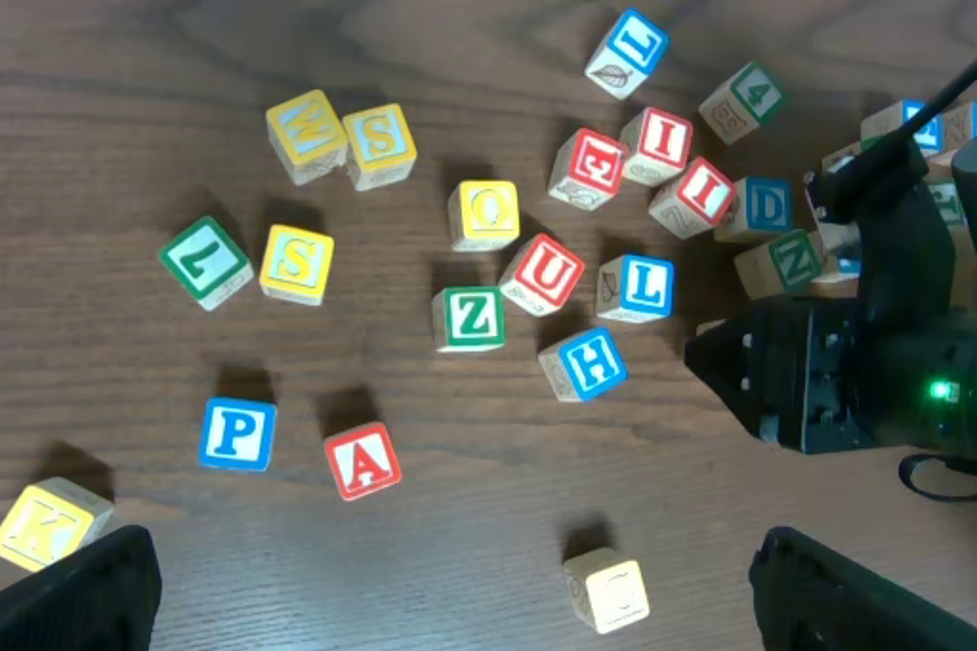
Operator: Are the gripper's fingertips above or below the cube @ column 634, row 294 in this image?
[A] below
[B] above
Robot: [A] below
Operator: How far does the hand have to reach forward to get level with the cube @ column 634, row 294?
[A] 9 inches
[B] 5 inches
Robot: [A] 9 inches
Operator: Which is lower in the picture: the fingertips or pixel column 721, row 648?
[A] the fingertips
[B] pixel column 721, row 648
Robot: [B] pixel column 721, row 648
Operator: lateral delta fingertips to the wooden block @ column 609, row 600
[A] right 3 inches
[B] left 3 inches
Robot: [A] right 3 inches
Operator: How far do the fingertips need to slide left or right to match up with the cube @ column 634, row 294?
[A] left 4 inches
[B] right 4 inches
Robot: [B] right 4 inches
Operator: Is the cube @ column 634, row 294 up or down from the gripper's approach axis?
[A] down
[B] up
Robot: [A] down
